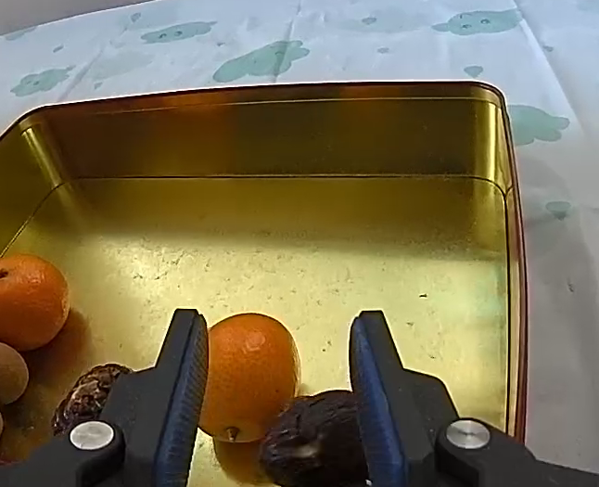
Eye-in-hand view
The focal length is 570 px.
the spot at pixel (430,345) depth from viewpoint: 19.0 centimetres
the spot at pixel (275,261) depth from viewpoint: 23.4 centimetres
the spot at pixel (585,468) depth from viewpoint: 14.4 centimetres
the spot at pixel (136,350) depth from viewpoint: 21.2 centimetres
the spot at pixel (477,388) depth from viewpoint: 17.4 centimetres
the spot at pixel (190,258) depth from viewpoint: 24.4 centimetres
